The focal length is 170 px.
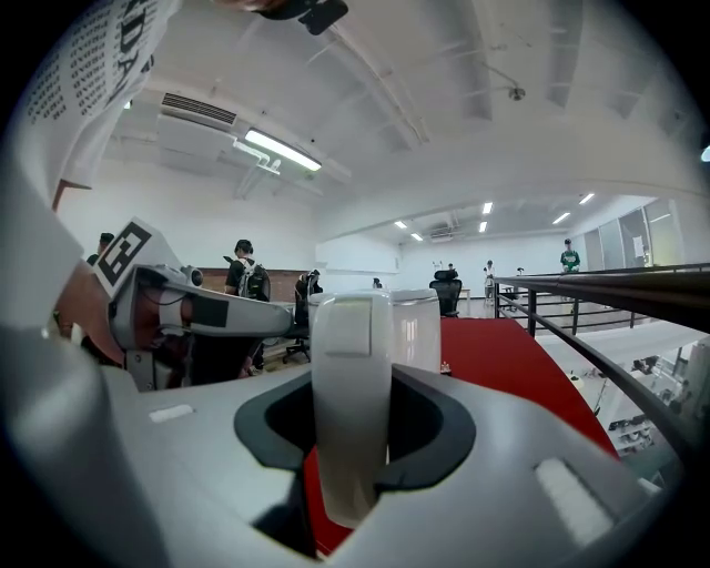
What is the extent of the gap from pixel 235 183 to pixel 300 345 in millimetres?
3033

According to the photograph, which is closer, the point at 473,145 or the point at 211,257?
the point at 473,145

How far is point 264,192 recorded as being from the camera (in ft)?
9.299

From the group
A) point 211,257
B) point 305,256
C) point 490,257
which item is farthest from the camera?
point 490,257

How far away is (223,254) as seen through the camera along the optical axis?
2.344 meters

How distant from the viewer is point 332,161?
2.479 metres

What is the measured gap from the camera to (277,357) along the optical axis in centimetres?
217.5

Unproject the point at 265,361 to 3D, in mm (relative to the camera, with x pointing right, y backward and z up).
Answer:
(-1286, -2058, -1107)

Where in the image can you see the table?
(499,359)

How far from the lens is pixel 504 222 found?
404.9 cm

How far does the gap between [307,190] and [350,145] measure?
133.9 cm

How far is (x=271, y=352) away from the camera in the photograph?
2.330m

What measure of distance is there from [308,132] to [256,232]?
1921 mm

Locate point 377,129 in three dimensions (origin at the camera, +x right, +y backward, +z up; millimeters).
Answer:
(260, -1651, 1927)

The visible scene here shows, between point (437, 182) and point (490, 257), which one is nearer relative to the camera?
point (437, 182)

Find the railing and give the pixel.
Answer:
(598, 291)

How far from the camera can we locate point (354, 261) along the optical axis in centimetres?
475.3

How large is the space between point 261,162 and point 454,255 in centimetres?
570.3

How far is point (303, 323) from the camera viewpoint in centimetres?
224.2
